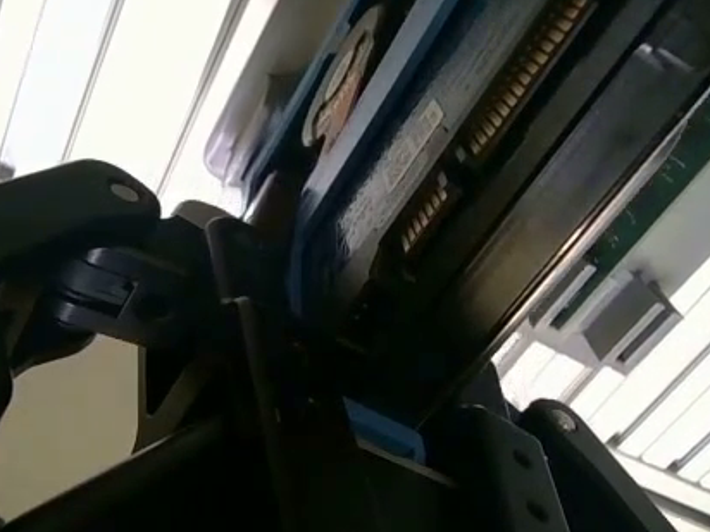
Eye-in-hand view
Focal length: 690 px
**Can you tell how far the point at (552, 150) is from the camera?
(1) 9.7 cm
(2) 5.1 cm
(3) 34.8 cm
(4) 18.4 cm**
1

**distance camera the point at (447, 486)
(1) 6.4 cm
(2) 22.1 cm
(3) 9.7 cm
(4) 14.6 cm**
3

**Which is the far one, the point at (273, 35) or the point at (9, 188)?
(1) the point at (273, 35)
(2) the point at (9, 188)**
1

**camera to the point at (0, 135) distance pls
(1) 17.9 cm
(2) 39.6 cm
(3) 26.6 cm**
3

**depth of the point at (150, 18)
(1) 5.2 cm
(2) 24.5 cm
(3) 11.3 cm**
2

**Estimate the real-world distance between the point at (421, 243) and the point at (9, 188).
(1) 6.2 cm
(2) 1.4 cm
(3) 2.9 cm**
1

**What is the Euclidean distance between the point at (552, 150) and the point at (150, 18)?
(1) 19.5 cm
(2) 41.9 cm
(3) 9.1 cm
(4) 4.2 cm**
1

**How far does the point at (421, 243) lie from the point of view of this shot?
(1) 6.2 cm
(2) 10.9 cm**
2

